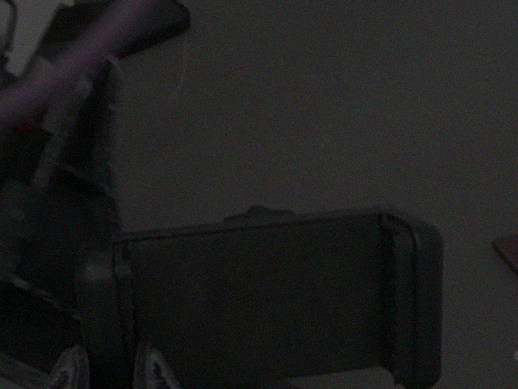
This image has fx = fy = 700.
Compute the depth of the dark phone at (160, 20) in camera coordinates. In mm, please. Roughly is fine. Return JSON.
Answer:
{"result_mm": 567}
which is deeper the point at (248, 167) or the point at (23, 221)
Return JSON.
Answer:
{"result": "point at (248, 167)"}
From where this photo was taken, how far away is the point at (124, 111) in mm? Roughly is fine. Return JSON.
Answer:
{"result_mm": 502}
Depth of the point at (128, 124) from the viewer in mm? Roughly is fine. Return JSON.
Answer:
{"result_mm": 492}
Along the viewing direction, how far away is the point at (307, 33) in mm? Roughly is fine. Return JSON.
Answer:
{"result_mm": 575}
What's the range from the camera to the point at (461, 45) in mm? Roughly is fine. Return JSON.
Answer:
{"result_mm": 562}
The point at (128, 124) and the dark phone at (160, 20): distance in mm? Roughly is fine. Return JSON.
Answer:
{"result_mm": 117}
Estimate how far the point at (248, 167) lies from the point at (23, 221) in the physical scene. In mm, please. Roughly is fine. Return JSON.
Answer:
{"result_mm": 280}
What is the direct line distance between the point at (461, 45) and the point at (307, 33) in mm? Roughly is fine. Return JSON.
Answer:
{"result_mm": 112}
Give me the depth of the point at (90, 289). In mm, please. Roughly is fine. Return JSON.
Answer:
{"result_mm": 140}
